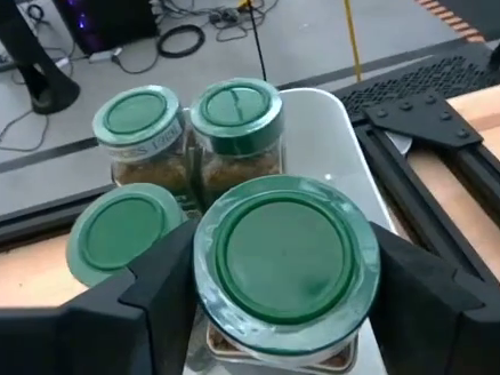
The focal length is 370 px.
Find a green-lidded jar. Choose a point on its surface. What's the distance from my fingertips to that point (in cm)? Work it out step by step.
Where the fingertips would meet: pixel (281, 232), depth ≈ 10.9 cm
Green-lidded jar: pixel (285, 263), depth ≈ 8.5 cm
Forward = object depth − fingertip depth = 8.5 − 10.9 = -2.4 cm
Right of the fingertips ≈ -0.1 cm
Down from the fingertips ≈ 0.3 cm
Total distance = √(forward² + right² + down²) = √((-2.4)² + (-0.1)² + 0.3²) = 2.4 cm
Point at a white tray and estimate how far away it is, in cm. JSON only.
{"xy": [336, 135], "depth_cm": 23.0}
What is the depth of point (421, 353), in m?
0.070
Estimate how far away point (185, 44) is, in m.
2.122
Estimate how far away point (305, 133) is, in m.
0.240
